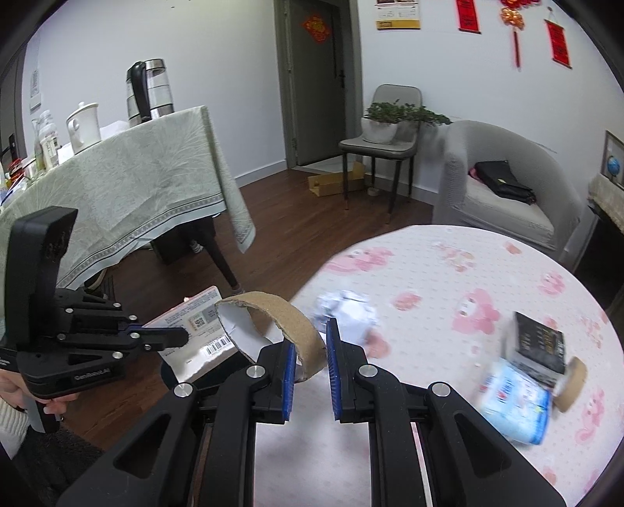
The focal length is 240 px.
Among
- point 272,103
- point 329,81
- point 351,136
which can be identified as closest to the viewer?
point 272,103

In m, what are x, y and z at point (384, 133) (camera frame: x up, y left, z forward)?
(0.745, -0.423, 1.186)

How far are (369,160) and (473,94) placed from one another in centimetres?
96.4

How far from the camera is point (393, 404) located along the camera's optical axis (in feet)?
0.20

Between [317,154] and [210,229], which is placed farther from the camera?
[317,154]

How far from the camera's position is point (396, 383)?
7.0cm

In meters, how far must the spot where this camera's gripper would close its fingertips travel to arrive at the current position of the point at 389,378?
0.06

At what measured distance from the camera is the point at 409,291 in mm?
222

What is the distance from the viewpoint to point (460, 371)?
0.490 ft

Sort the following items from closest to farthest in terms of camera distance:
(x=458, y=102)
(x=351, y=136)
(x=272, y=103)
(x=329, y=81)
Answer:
1. (x=458, y=102)
2. (x=272, y=103)
3. (x=329, y=81)
4. (x=351, y=136)

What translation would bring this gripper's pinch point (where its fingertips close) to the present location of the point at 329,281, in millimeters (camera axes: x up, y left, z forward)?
(17, -17, 112)

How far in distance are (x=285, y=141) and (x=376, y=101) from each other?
1.13 metres

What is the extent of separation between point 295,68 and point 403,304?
8.062 ft

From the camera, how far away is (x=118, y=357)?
0.11 m

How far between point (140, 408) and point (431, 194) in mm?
1975

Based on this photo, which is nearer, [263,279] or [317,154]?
[263,279]

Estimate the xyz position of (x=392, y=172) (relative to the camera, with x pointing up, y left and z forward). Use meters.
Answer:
(0.674, -0.607, 1.628)

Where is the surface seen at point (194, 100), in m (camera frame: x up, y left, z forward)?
(1.224, 0.881, 1.343)

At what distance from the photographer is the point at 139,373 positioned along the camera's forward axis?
2.141ft

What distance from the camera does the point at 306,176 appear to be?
2.10m

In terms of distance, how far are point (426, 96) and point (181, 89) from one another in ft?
5.62

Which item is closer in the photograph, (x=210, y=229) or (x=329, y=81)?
(x=210, y=229)

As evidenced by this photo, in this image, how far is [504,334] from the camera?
0.17 m

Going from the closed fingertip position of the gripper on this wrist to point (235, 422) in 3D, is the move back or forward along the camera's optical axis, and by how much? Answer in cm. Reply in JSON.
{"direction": "back", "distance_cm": 7.5}

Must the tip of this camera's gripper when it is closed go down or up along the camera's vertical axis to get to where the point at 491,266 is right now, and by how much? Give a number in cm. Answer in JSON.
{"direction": "up", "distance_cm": 3.2}

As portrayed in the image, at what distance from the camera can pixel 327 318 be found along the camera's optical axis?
16.3 cm

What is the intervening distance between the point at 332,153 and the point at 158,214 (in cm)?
253.3
